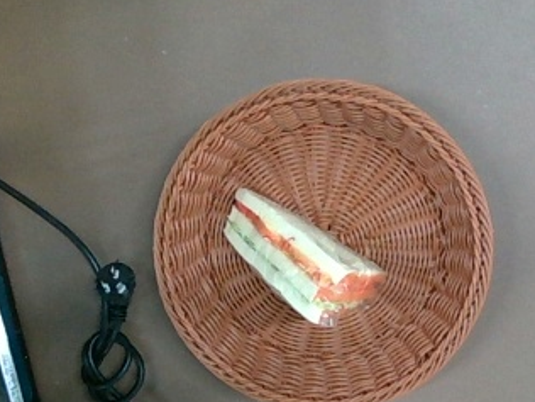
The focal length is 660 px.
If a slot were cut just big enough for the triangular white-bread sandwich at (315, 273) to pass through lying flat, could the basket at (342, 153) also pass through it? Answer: No
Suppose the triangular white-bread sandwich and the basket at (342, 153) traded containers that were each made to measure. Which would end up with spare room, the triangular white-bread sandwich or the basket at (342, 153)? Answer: The triangular white-bread sandwich
